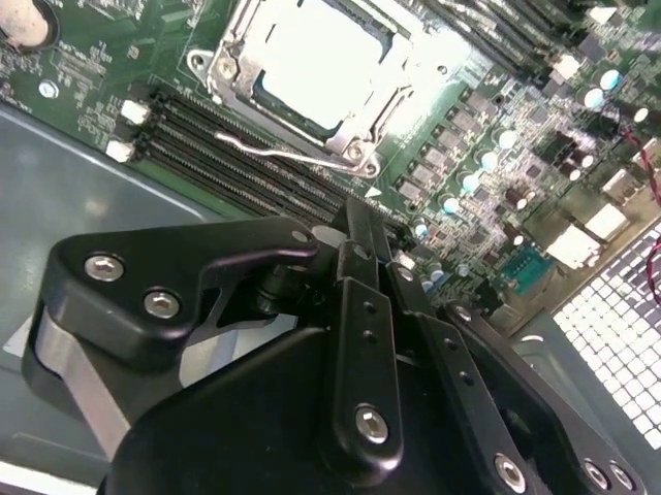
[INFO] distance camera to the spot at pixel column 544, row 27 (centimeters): 17.7
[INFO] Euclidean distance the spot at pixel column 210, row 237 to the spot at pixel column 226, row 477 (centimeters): 5.3
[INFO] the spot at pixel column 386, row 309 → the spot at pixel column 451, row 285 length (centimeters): 16.7
